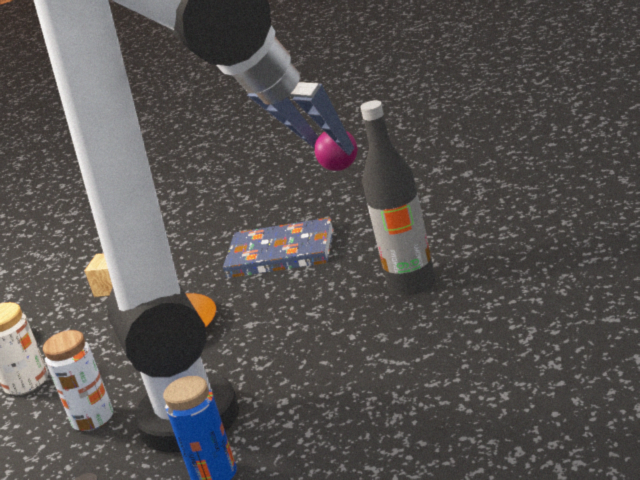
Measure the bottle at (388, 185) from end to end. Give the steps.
Actual span ≈ 30.7 cm
Opposite edges: (370, 101), (413, 294)
Apparent span = √((413 − 370)² + (294 − 101)²) = 198 px
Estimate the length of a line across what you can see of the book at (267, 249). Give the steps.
Actual span ≈ 17.9 cm
Opposite edges: (226, 256), (331, 239)
Apparent span = √((331 − 226)² + (256 − 239)²) = 106 px
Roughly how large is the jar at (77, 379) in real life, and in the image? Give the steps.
Actual span ≈ 14.5 cm
Opposite edges: (59, 333), (97, 427)
Apparent span = √((97 − 59)² + (427 − 333)²) = 101 px
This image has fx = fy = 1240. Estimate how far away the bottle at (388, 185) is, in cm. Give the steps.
Depth = focal length × actual span / apparent span = 1240 × 30.7 / 198 = 192.3 cm
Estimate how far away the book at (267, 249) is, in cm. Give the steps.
Depth = focal length × actual span / apparent span = 1240 × 17.9 / 106 = 209.4 cm
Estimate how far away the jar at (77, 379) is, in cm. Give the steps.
Depth = focal length × actual span / apparent span = 1240 × 14.5 / 101 = 178.0 cm
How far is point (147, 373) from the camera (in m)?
1.608
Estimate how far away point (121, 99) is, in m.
1.486
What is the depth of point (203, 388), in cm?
152.9
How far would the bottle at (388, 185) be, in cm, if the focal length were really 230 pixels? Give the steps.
Depth = focal length × actual span / apparent span = 230 × 30.7 / 198 = 35.7 cm
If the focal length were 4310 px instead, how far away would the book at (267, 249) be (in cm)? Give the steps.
Depth = focal length × actual span / apparent span = 4310 × 17.9 / 106 = 727.8 cm
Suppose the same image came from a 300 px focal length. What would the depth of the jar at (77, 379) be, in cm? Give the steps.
Depth = focal length × actual span / apparent span = 300 × 14.5 / 101 = 43.1 cm
